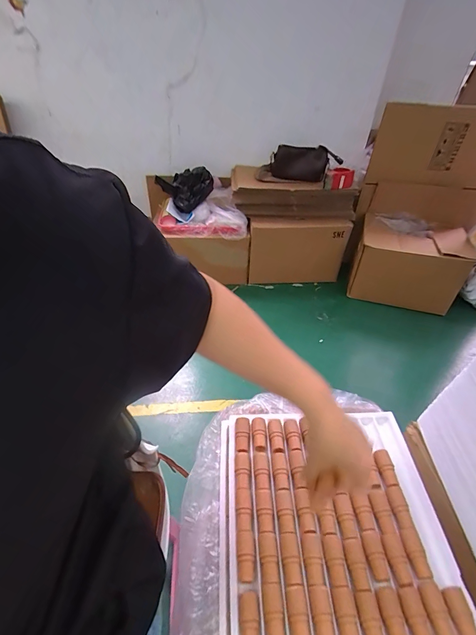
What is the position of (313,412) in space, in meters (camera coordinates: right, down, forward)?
(0.093, 0.116, 0.395)

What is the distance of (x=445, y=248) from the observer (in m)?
1.560

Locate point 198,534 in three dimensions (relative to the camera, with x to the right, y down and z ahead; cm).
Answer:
(-6.2, 34.4, 51.2)

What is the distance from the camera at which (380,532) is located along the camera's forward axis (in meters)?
0.470

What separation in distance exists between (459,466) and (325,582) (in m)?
0.325

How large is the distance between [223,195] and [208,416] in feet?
3.192

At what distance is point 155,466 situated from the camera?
0.521m

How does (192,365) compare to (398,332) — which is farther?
(398,332)

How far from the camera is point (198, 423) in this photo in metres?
1.140

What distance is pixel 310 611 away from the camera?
0.401 metres

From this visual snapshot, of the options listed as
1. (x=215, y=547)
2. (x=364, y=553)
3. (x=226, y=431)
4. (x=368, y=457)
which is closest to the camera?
(x=368, y=457)

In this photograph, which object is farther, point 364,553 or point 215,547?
point 215,547

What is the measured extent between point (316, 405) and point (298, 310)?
1.261m

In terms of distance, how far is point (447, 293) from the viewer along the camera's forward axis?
1.454 meters

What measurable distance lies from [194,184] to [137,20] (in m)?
0.587

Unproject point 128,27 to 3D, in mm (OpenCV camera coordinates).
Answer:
(-405, -1076, 1200)

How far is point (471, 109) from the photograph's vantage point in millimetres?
1230

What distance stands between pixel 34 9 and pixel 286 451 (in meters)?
1.691

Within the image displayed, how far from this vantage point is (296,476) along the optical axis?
517 mm

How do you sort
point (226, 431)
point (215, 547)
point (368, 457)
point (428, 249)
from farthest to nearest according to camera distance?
point (428, 249) → point (226, 431) → point (215, 547) → point (368, 457)

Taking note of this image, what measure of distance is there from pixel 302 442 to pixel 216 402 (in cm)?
66.7

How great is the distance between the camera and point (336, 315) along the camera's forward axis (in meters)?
1.564

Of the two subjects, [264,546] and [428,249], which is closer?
[264,546]
